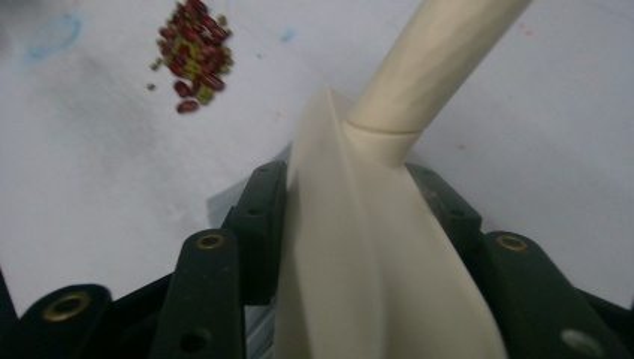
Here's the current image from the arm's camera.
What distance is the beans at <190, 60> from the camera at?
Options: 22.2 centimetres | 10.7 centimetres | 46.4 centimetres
22.2 centimetres

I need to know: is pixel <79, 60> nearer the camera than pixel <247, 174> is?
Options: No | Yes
No

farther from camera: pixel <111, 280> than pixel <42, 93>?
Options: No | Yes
No

